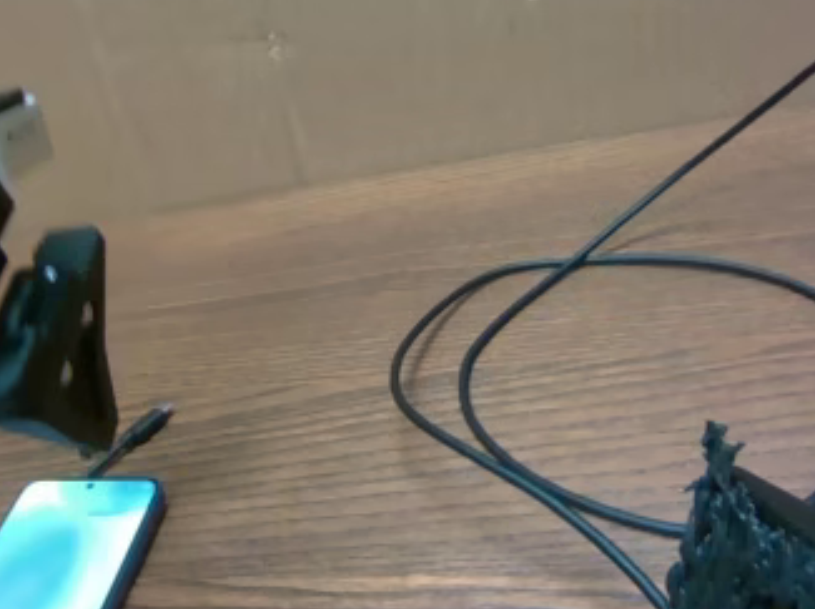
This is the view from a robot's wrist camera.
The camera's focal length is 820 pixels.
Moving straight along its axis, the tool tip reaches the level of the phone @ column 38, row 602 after 15.9 cm.
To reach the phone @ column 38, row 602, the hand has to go left.
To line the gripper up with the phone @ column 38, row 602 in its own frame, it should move 10.7 cm left and 21.0 cm down.
